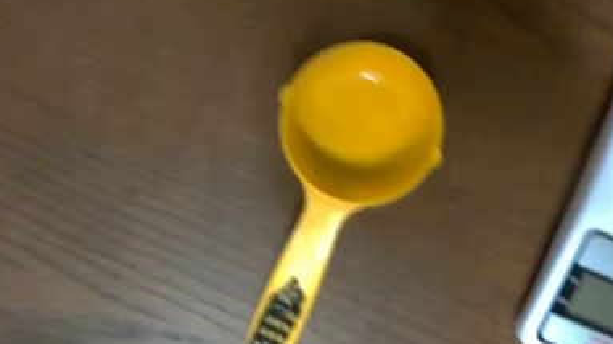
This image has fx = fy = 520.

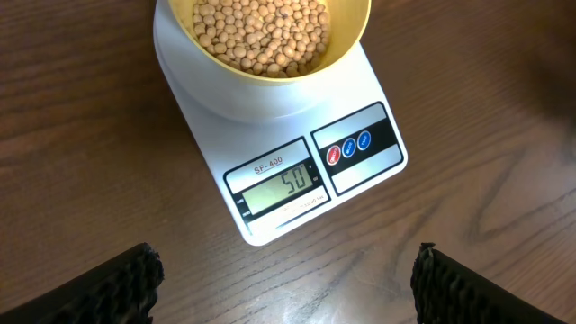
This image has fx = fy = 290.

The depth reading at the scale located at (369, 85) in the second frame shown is 24 cm.
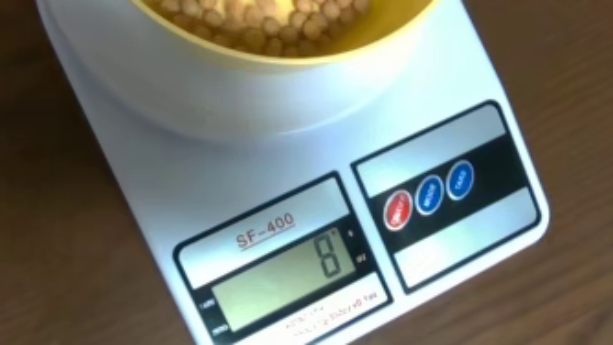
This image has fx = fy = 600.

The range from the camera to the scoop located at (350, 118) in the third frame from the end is 24 cm.
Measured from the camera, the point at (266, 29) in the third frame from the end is 25 cm away.
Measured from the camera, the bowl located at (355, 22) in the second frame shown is 19 cm away.
